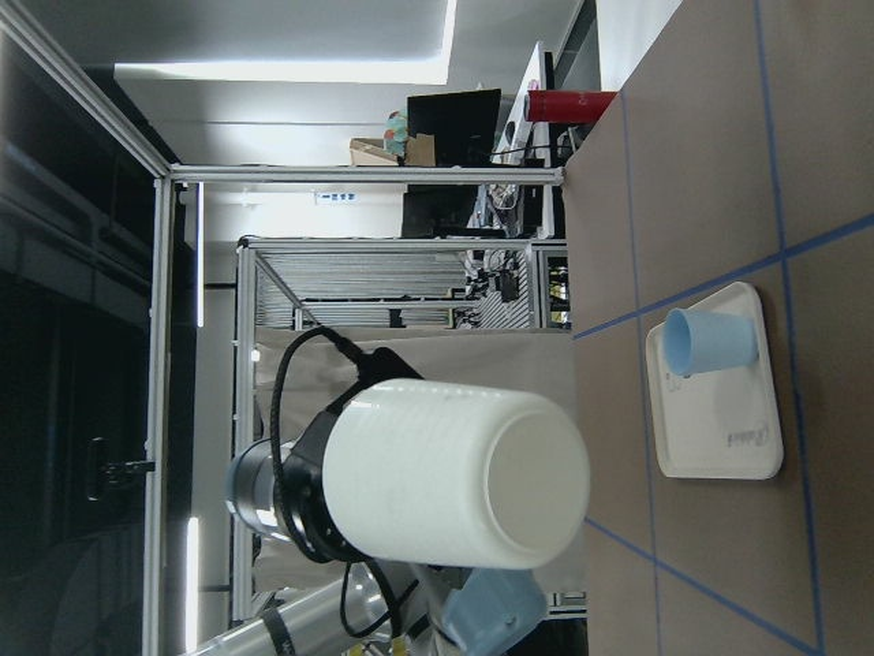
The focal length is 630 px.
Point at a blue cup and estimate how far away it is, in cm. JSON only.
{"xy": [702, 342], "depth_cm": 68.4}
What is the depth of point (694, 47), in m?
0.84
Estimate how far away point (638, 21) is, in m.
1.27
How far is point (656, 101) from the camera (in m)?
0.97
